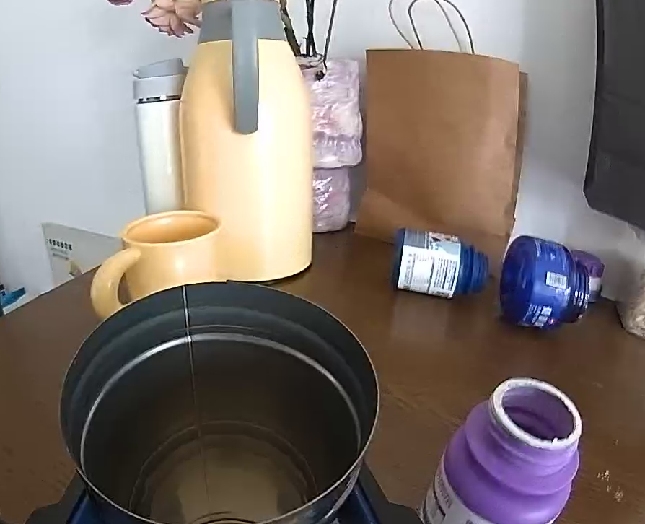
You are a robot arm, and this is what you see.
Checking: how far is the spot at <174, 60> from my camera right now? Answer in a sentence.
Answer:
The range from the camera to the spot at <174, 60> is 434 millimeters.
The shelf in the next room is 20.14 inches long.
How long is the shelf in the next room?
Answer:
20.14 inches
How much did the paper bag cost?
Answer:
I can't tell its price from the photo.
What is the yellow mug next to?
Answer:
The tall yellow jug
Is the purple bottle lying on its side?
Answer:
No, it's upright
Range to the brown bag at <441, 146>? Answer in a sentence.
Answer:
The z-distance from the camera to the brown bag at <441, 146> is 525 millimeters.
